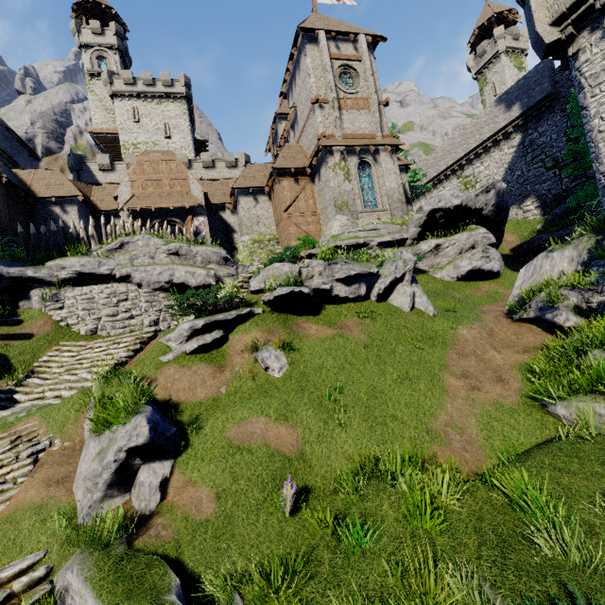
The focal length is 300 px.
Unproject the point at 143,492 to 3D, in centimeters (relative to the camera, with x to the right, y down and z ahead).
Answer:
(-347, 412, 658)

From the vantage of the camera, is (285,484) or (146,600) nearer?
(146,600)

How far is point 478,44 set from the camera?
2099 inches

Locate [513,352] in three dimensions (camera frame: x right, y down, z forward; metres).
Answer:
(7.43, 1.74, 10.63)

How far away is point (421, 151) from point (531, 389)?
85527 mm

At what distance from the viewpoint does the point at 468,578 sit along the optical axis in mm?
4656

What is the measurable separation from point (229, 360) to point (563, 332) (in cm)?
1168

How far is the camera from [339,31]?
22953 mm

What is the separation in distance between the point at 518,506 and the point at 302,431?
4.75m

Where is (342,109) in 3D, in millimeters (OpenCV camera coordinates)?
(3032, -14589, 22828)

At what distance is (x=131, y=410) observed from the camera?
7211 millimetres

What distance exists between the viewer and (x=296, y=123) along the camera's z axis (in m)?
26.9

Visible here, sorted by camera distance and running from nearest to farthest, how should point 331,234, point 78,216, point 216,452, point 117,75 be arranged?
1. point 216,452
2. point 331,234
3. point 78,216
4. point 117,75

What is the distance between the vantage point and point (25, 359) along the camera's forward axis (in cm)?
1245

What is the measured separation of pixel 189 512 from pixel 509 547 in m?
5.92

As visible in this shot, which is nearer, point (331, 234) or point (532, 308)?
point (532, 308)

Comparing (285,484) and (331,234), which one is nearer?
(285,484)

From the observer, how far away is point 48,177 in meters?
23.3

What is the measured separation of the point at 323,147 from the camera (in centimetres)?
2180

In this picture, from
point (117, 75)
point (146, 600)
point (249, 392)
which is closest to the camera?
point (146, 600)

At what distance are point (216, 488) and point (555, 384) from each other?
8820mm

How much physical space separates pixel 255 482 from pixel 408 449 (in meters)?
3.88

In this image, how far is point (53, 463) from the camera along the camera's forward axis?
23.4ft
